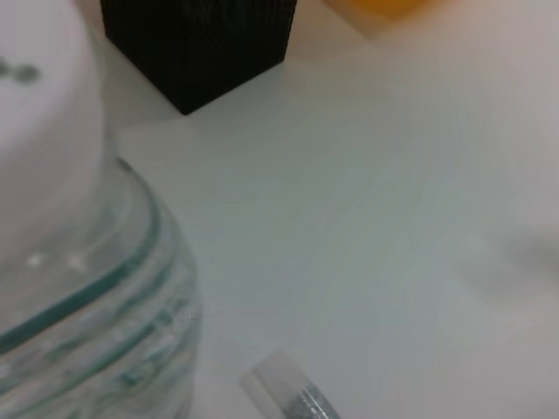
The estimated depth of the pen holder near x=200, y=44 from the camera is 0.240 metres.
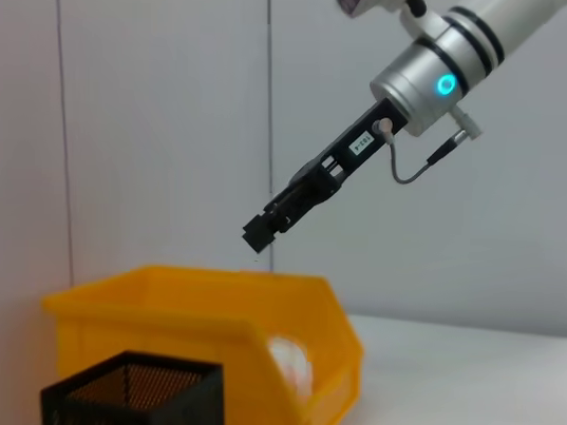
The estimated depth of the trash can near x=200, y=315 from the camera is 0.442 metres.
